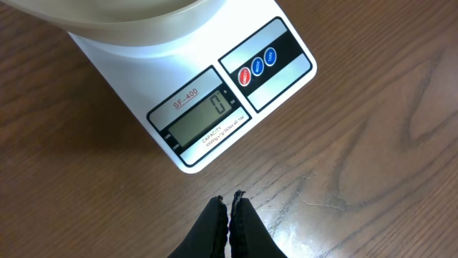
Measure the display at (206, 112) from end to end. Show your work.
Physical span ≈ 5.1 cm
Endpoints: (175, 138), (225, 98)
Span in pixels = √((225 - 175)² + (138 - 98)²) = 64 px
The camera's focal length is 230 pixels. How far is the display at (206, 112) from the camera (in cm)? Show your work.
Distance from the camera = focal length × physical span / span in pixels = 230 × 5.1 / 64 = 18.3 cm
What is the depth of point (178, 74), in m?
0.18
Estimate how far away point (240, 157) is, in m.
0.21
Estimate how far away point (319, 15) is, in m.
0.23
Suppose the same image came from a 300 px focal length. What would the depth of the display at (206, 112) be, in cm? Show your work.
Distance from the camera = focal length × physical span / span in pixels = 300 × 5.1 / 64 = 23.9 cm
